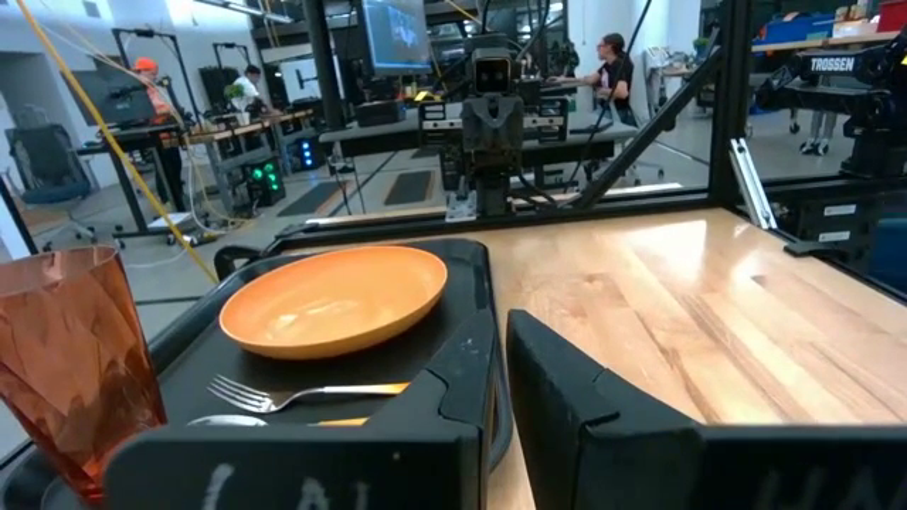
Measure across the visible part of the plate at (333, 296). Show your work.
Physical size ≈ 24.3 cm
Edge pixels: (224, 331), (446, 275)
Size in the image = √((446 - 224)² + (331 - 275)²) = 229 px
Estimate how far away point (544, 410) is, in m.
0.076
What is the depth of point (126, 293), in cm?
31.2
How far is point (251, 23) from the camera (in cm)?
510.8
